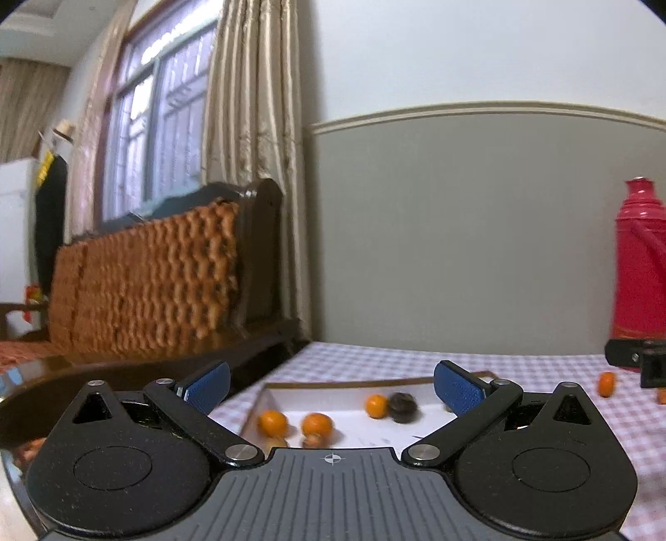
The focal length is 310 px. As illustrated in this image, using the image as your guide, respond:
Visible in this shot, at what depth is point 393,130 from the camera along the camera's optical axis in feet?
2.12

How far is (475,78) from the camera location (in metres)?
0.56

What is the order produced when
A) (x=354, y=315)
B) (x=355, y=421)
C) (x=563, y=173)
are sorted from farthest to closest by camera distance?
1. (x=354, y=315)
2. (x=563, y=173)
3. (x=355, y=421)

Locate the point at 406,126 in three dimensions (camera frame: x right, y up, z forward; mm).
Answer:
(170, 369, 634)

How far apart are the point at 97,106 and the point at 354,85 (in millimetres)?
1696

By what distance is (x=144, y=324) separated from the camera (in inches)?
28.40

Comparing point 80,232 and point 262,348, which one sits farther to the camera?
point 80,232

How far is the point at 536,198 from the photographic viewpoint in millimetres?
535

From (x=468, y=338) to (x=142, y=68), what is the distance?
202.9 cm

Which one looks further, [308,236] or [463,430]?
[308,236]

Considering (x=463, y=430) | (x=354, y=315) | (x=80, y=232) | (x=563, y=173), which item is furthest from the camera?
(x=80, y=232)

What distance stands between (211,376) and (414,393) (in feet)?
1.13

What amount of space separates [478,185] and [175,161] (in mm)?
1263

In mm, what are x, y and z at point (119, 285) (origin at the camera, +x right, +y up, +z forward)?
(-694, 5, 837)

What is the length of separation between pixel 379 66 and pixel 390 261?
51.6 cm

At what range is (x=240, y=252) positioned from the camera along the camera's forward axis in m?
0.64

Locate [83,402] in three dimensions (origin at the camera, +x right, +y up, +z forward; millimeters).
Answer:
(-75, -35, 66)

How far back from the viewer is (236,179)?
74.5cm

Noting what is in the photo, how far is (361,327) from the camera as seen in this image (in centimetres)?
73.9

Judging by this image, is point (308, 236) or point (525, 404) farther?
point (308, 236)

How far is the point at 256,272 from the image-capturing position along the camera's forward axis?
661mm

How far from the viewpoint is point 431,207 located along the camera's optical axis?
0.64m

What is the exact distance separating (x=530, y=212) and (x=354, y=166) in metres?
0.42
